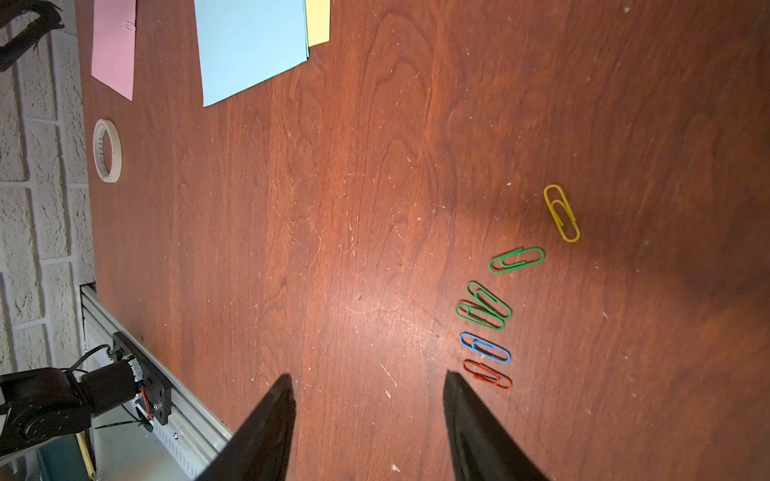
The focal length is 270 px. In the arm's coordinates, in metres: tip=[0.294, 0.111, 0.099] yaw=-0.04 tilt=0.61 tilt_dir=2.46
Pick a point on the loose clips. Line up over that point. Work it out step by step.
Loose clips: pixel (485, 312)
Spot straight below the gripper: (442, 306)
Gap right in the picture ≈ 0.026 m
Gap up in the picture ≈ 0.002 m
Picture right, in the arm's axes = (cos(yaw), sin(yaw)) = (cos(-0.04), sin(-0.04)) = (0.999, -0.040)
Picture up, in the arm's axes = (-sin(yaw), cos(yaw)) = (0.040, 0.999)
Move = gap right × picture right + gap up × picture up = 0.026 × (0.999, -0.040) + 0.002 × (0.040, 0.999) = (0.026, 0.001) m
Target = tip + move = (0.294, 0.111) + (0.026, 0.001) = (0.320, 0.112) m
Length of the move = √(0.026² + 0.001²) = 0.026 m
Already lined up (within 0.02 m)? 0.026 ≥ 0.02, so no
